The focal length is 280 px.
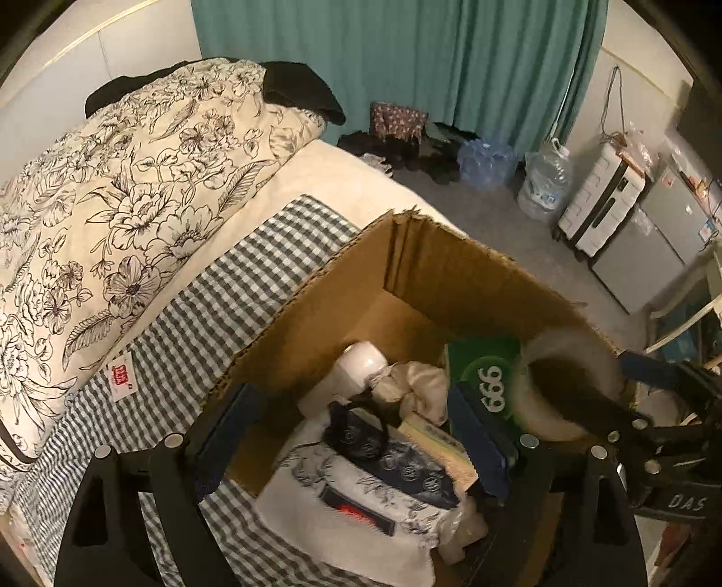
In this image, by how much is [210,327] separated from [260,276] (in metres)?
0.10

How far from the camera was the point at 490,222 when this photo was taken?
1.23 metres

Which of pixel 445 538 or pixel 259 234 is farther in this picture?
pixel 259 234

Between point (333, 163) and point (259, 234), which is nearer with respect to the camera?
point (259, 234)

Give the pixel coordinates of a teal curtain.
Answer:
(406, 54)

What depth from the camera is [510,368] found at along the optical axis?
0.693 feet

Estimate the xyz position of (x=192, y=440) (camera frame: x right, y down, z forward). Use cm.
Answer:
(-4.9, 4.0, 7.0)

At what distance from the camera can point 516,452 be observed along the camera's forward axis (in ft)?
0.21

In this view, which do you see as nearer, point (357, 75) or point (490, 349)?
point (490, 349)

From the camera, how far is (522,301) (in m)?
0.20

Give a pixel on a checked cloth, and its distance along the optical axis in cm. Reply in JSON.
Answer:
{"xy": [216, 316], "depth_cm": 33.9}

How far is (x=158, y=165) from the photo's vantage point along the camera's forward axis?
1.068 feet

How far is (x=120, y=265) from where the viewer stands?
1.005ft

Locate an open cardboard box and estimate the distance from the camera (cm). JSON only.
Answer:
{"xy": [451, 270], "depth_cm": 23.0}

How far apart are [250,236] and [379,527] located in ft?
1.28

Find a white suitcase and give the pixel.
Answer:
[595,198]

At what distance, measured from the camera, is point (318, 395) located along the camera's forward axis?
0.27 metres

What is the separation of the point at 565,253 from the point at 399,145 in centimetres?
109.8

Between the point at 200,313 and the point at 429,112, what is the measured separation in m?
2.00

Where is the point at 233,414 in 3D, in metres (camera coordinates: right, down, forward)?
(-0.041, 0.037, 0.088)

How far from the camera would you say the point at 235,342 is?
0.33m

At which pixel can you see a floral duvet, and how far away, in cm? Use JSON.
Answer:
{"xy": [135, 180], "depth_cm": 30.6}

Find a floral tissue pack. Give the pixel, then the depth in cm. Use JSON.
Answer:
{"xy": [361, 496], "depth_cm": 13.7}
